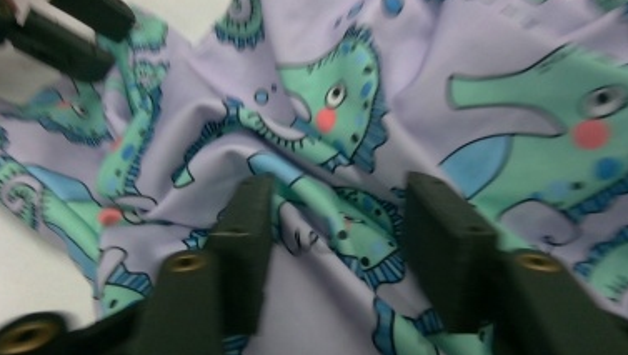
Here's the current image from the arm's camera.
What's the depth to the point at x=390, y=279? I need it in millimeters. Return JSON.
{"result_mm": 107}
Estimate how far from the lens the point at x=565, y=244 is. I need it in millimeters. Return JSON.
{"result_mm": 125}
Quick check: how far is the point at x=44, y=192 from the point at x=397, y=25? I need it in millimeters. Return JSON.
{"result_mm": 173}
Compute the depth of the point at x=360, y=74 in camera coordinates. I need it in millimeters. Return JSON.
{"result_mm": 150}
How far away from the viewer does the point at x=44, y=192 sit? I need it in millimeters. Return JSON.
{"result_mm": 157}
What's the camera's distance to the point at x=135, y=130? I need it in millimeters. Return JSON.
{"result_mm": 175}
